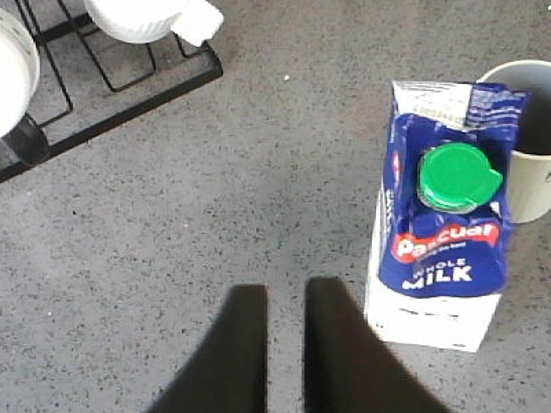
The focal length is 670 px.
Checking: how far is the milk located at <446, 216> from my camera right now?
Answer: 318 millimeters
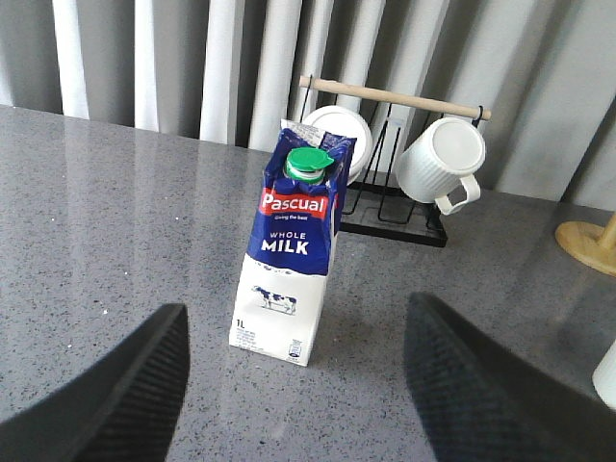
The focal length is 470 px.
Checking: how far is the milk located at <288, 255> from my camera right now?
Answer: 365 millimeters
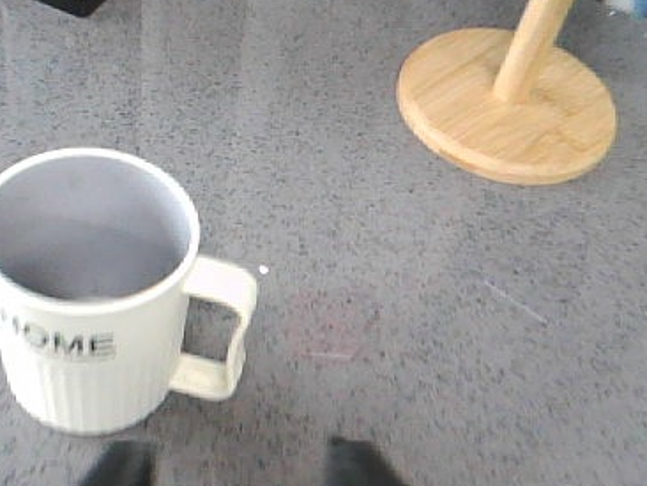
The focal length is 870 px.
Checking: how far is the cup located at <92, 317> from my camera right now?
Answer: 292 millimeters
